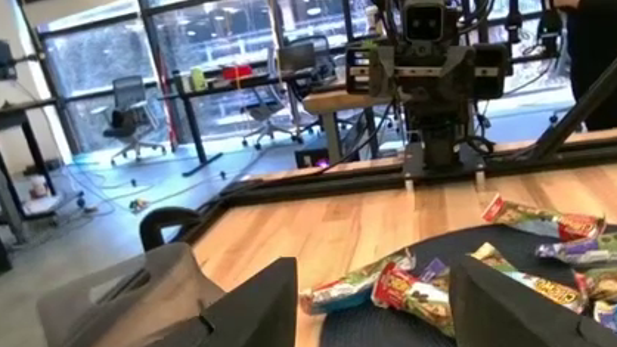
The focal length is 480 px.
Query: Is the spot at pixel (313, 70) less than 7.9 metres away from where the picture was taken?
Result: Yep.
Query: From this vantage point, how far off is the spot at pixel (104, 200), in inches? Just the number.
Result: 152.9
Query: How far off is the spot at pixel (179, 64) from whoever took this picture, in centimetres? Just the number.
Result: 461.2
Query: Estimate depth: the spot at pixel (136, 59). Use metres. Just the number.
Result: 4.702
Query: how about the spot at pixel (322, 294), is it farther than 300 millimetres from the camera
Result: Yep.
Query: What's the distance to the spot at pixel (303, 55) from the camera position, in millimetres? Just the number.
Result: 3685
